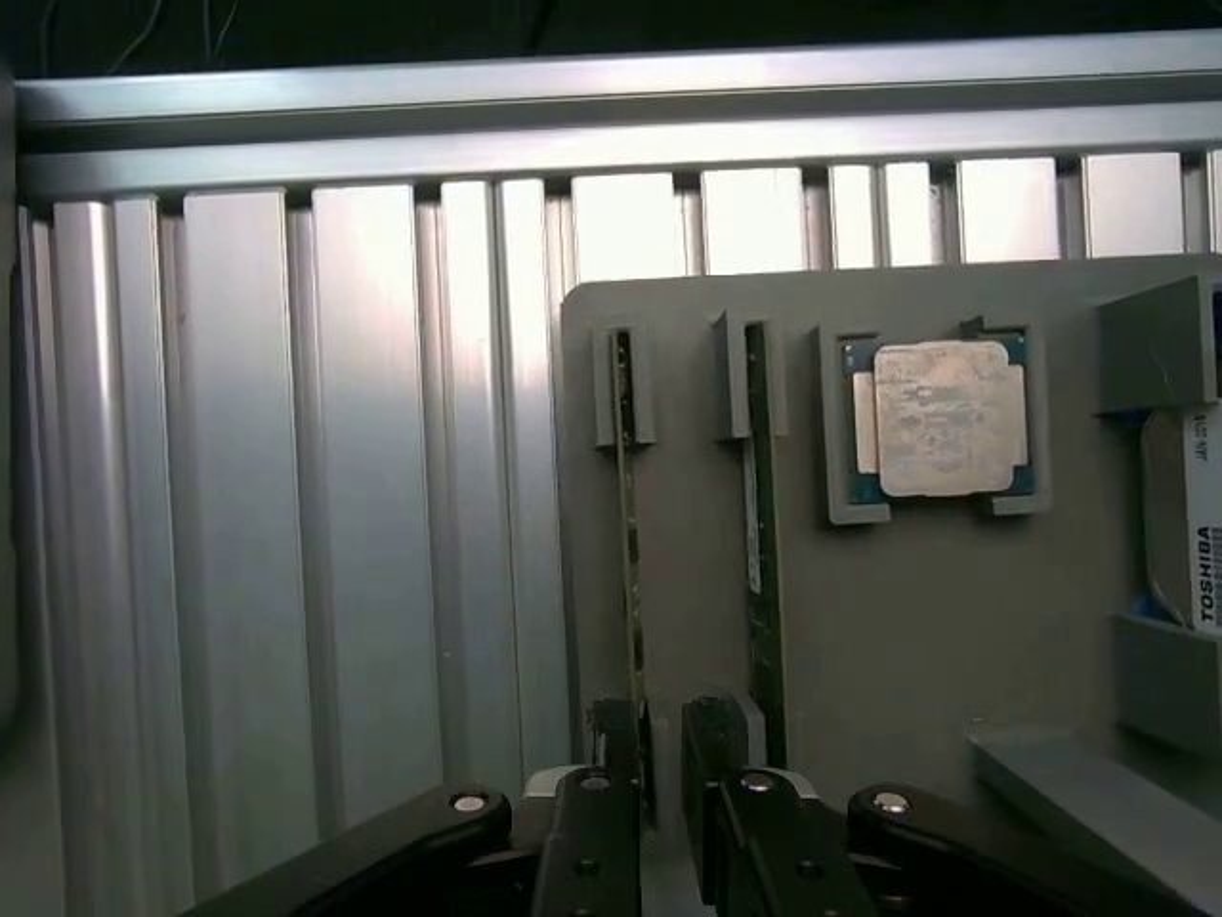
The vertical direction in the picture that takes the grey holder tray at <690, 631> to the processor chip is up.
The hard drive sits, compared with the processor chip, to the right in the photo.
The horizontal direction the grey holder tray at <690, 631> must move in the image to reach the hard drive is right.
